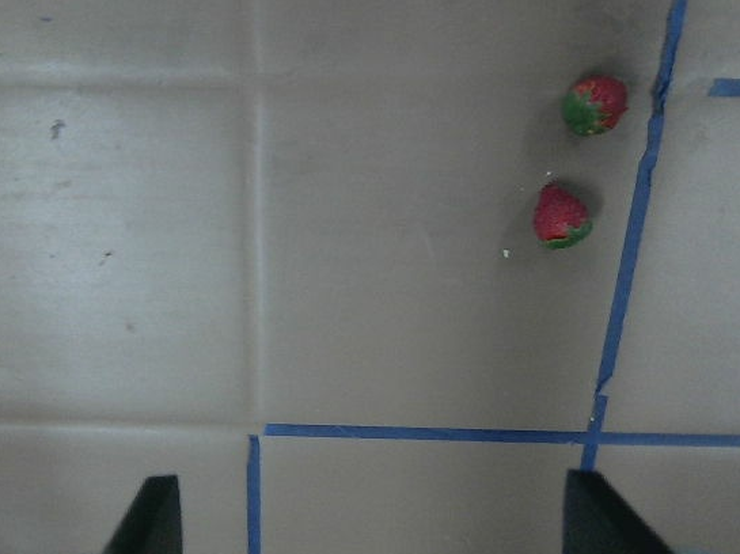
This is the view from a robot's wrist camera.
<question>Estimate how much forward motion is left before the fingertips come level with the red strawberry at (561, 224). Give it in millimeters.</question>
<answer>207</answer>
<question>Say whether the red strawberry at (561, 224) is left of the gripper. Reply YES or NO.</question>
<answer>NO</answer>
